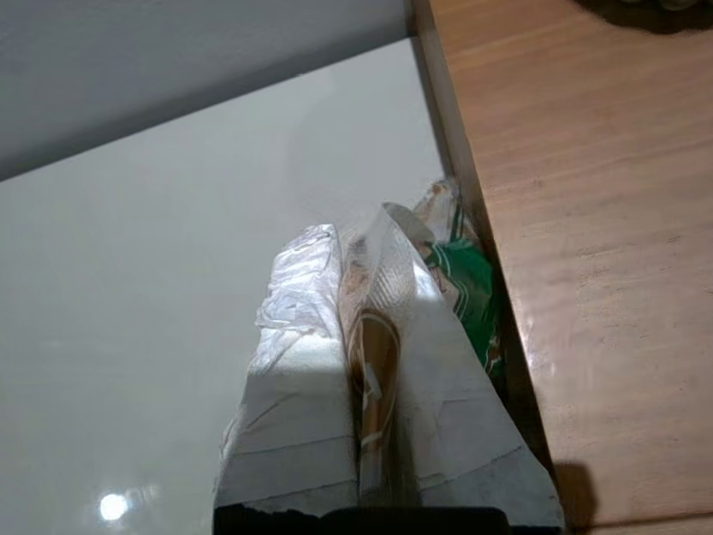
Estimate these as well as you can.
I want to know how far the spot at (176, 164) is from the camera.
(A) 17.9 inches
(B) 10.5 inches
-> A
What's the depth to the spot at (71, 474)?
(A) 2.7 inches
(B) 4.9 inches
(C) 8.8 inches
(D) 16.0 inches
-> D
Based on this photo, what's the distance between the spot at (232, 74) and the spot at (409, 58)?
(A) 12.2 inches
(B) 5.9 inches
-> B
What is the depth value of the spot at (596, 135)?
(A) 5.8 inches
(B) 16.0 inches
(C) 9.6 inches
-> C
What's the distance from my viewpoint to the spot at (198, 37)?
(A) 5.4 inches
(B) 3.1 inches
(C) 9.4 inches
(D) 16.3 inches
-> D
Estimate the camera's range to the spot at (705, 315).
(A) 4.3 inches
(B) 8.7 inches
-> B
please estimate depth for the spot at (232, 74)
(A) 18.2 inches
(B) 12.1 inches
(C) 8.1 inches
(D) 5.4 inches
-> A
